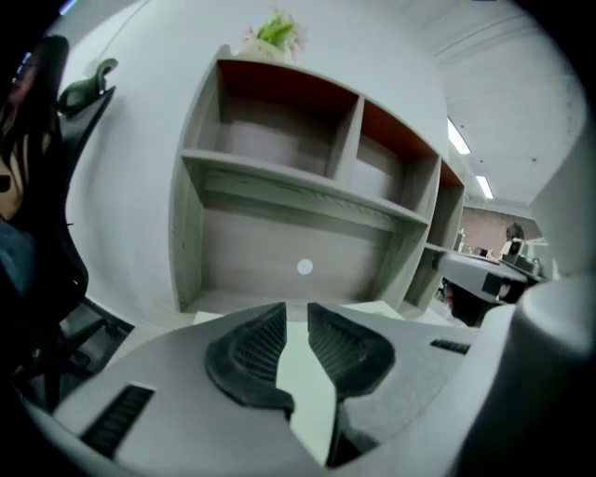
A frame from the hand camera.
At what distance from the camera does the spot at pixel 361,286 appear in mm? Return JSON.

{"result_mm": 491}

Distance of the spot at pixel 403,284 from the lens in mm? Return JSON.

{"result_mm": 376}

Which lies at a shorter distance from the camera: the spot at pixel 219,306 or the spot at pixel 384,268? Return JSON.

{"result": "spot at pixel 219,306"}

From where this photo was taken, how far away is the spot at pixel 365,277 in mm? Return JSON.

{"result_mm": 483}

What's the distance from my viewpoint to the spot at pixel 402,187 in mm? Return JSON.

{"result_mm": 427}

How far back from the lens is the spot at pixel 394,201 in mm? Return JSON.

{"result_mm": 433}

